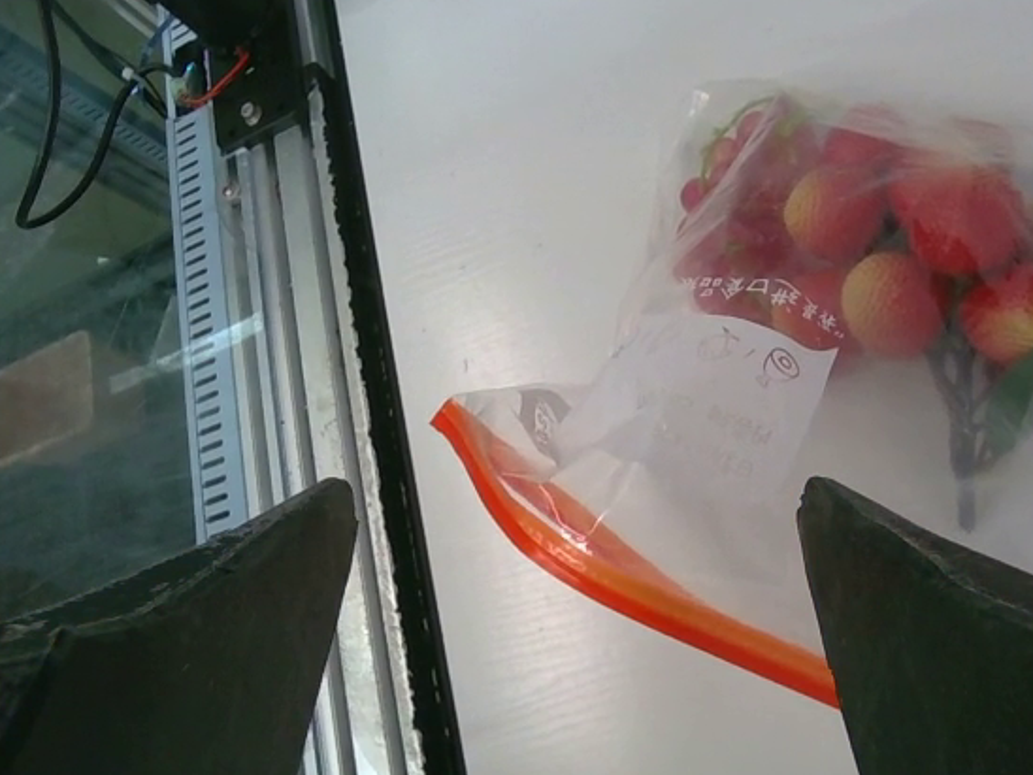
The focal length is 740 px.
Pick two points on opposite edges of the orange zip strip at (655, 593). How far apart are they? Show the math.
Physical size ≈ 13.0 cm
Endpoints: (458, 455), (788, 687)
Size in the image = √((788 − 458)² + (687 − 455)²) = 403 px
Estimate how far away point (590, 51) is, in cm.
42.1
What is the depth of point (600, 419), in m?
0.229
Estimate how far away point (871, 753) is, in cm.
11.2
